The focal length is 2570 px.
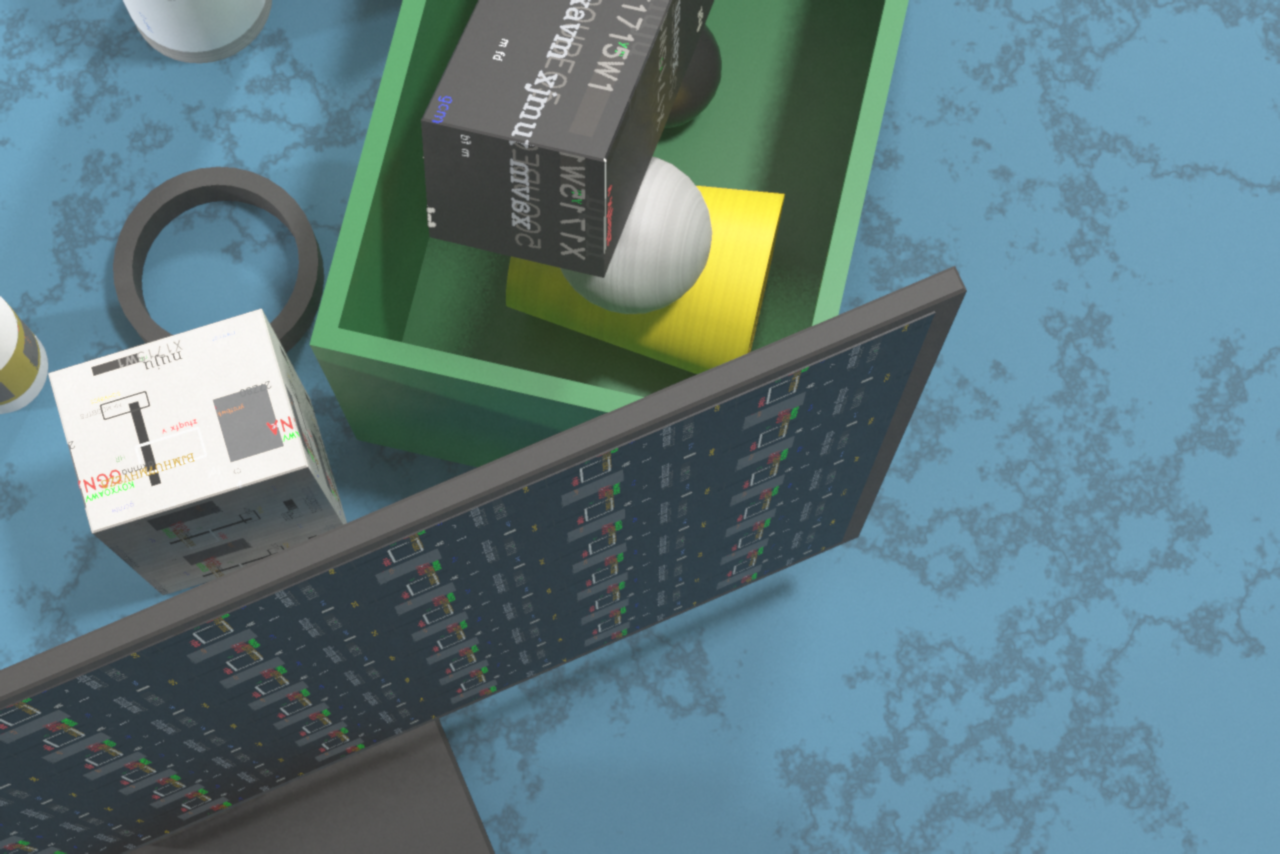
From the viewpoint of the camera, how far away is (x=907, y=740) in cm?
114.5

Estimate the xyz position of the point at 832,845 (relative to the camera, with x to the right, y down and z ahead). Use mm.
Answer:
(85, 185, 1134)

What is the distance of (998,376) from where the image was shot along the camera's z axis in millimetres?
1182

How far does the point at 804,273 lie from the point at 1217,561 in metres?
0.23

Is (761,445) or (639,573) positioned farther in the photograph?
(639,573)

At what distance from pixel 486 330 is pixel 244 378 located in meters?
0.18

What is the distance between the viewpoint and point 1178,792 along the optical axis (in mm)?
1139

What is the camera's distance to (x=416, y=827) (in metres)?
1.13

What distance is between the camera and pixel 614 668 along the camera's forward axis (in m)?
1.15

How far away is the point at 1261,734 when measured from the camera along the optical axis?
114.5cm

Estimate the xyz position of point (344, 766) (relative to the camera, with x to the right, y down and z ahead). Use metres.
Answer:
(-0.130, 0.150, 1.133)

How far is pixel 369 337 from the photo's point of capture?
3.318 feet

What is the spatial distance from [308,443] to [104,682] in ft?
1.15

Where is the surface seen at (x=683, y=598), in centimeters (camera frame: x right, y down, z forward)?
(1.7, 6.9, 103.0)

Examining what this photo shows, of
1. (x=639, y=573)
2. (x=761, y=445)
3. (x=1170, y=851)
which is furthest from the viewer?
(x=1170, y=851)

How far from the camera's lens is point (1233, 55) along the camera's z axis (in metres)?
1.22

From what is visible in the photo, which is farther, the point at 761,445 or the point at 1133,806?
the point at 1133,806

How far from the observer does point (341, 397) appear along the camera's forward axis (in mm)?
1094

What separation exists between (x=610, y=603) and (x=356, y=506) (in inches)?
9.39

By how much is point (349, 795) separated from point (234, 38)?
357 mm

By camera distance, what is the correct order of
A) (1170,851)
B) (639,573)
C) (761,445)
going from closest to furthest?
1. (761,445)
2. (639,573)
3. (1170,851)

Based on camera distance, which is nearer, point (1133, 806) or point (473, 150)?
point (473, 150)

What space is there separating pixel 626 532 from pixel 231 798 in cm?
26.9
